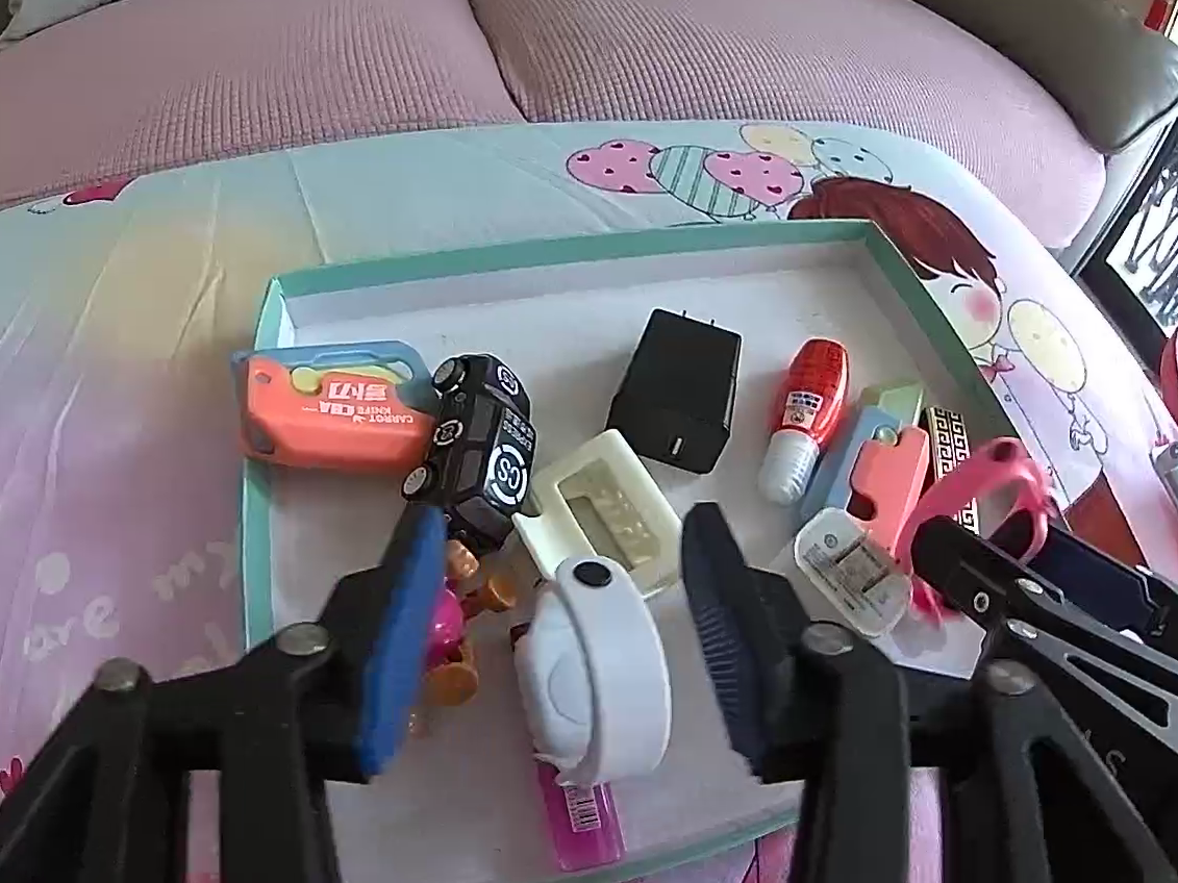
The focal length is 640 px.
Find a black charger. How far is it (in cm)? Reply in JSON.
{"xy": [677, 388], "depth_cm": 22.1}
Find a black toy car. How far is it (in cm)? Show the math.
Location: (480, 445)
Opposite edges: (431, 439), (532, 466)
Span in pixels = sqrt((532 - 431)^2 + (466 - 439)^2) = 105 px
True span ≈ 3.3 cm
Distance = focal length * true span / span in pixels = 640 * 3.3 / 105 = 20.1 cm
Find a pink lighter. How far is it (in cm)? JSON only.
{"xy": [587, 817], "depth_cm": 14.6}
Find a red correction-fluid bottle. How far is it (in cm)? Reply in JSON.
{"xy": [807, 417], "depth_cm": 22.6}
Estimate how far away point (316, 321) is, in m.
0.258
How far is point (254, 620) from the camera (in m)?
0.159
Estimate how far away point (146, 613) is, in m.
0.179
